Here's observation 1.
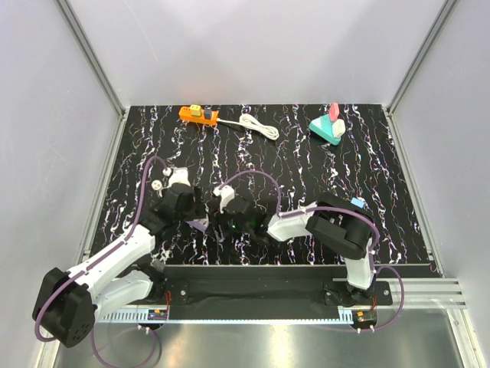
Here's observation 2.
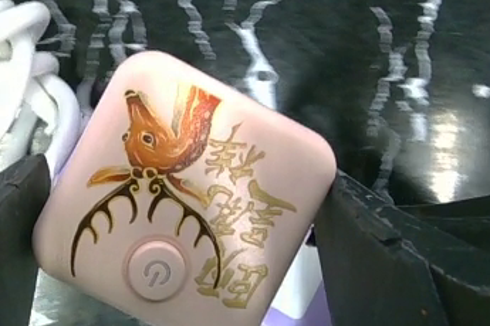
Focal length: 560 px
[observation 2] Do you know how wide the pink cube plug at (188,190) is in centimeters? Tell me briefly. 5.4 cm
